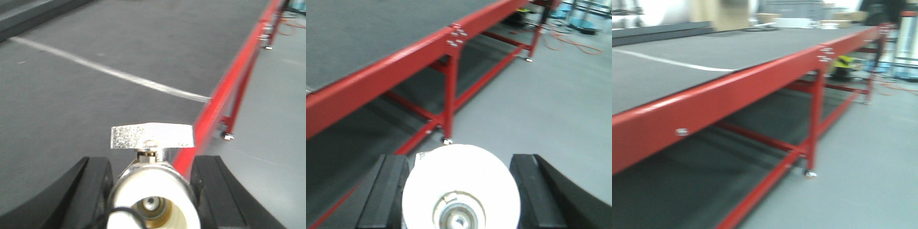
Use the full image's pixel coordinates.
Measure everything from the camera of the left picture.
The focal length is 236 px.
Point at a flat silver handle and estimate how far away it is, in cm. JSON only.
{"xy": [152, 136], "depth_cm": 12.0}
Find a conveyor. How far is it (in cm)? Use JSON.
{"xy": [72, 100], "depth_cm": 65.4}
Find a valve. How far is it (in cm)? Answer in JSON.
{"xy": [152, 195], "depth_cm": 9.4}
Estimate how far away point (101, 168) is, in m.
0.100
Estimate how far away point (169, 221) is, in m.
0.102
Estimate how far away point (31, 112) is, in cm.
61.6
